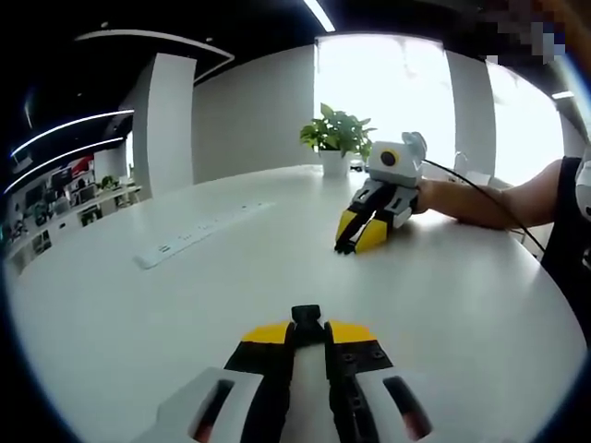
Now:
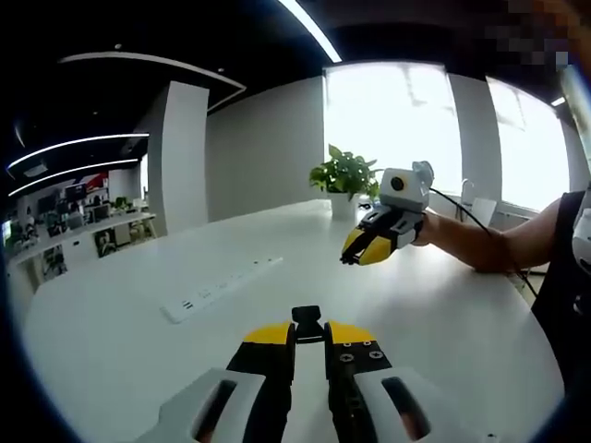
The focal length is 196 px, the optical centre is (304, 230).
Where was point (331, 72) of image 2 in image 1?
[324, 41]
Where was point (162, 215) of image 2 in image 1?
[148, 186]
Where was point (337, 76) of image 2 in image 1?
[330, 45]
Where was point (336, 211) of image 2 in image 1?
[328, 170]
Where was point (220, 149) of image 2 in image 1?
[207, 119]
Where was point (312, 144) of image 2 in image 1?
[302, 110]
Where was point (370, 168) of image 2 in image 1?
[363, 127]
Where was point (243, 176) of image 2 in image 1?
[230, 145]
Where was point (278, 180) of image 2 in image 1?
[266, 147]
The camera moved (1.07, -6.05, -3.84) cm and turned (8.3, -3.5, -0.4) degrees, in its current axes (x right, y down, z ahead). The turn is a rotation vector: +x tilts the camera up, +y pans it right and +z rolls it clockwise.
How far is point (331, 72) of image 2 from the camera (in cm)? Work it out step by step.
Same point in image 1: (324, 41)
Lens distortion: too large to triangulate
Depth by eye ≈ 207.1 cm
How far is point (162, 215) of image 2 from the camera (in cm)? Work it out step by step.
Same point in image 1: (148, 186)
Lens distortion: too large to triangulate
Depth by eye ≈ 185.5 cm
